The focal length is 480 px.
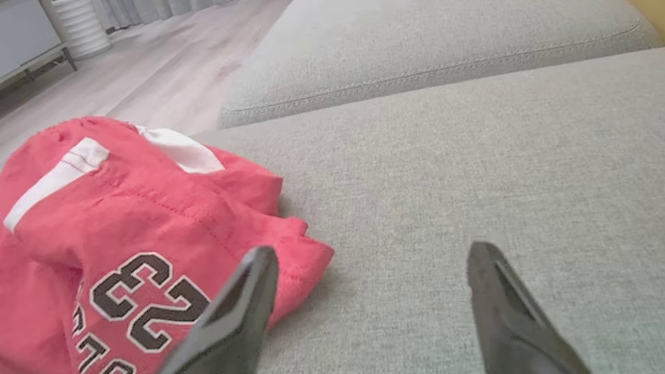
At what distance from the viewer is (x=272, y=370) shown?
0.584ft

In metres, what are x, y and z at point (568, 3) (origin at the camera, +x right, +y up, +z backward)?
(0.281, 0.219, -0.561)

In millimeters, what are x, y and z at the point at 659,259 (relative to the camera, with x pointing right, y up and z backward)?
(127, -28, -173)

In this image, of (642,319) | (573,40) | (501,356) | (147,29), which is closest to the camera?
(501,356)

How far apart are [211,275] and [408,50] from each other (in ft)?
1.466

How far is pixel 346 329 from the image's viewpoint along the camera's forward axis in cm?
18.5

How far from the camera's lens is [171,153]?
0.263 m

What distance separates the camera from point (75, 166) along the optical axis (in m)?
0.230

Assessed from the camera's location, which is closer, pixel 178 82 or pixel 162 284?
pixel 162 284

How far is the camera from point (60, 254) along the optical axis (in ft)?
0.643

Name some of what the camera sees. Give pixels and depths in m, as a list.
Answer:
- garment (95, 250): 0.192 m

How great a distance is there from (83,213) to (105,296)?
4.0 cm

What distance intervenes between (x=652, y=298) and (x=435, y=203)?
104 mm

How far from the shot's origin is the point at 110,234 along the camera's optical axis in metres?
0.196

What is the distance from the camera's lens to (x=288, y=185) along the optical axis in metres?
0.288

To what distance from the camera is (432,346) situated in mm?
168

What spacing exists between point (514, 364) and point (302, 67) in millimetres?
567

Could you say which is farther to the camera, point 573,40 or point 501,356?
point 573,40
